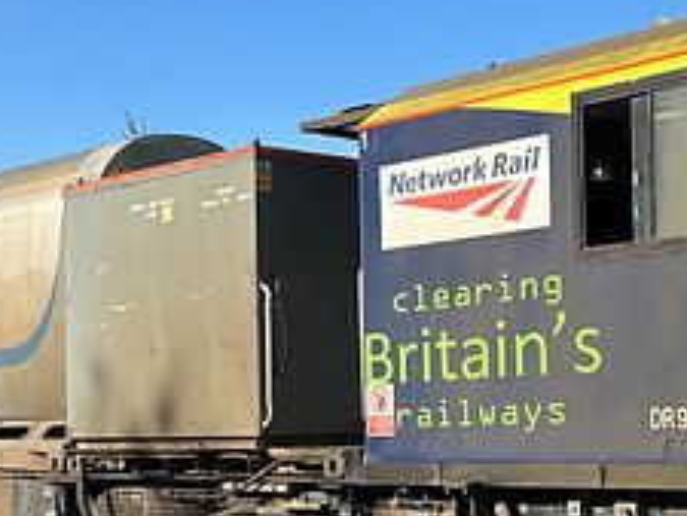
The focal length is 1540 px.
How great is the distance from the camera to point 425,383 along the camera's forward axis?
333 inches

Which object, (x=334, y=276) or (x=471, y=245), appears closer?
(x=471, y=245)

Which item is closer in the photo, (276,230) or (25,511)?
(276,230)

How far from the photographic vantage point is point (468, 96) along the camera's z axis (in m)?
8.27

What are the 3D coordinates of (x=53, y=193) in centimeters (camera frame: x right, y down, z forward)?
(-219, -48, 1162)

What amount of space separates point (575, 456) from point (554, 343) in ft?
1.90

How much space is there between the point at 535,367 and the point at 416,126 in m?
1.55

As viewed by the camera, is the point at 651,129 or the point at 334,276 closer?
the point at 651,129

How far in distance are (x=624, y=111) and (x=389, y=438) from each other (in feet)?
7.48

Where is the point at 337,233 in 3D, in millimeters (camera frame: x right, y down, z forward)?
(-43, -150, 9804)

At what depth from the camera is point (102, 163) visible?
11.2 meters

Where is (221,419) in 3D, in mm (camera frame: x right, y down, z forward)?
(-774, 1024, 9662)

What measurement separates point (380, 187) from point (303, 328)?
127 cm

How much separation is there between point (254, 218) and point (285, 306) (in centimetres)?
57

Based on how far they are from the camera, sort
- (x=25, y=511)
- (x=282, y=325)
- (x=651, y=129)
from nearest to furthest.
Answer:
(x=651, y=129) → (x=282, y=325) → (x=25, y=511)

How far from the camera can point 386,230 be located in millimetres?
8685

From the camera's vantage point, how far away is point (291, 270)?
31.2 ft

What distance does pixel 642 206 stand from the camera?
7490mm

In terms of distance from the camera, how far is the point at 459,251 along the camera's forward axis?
326 inches

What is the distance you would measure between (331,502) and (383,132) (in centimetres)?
219

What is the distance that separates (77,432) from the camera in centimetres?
1076

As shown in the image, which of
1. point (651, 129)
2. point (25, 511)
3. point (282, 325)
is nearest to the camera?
point (651, 129)

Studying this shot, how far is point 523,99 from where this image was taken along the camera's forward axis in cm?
796
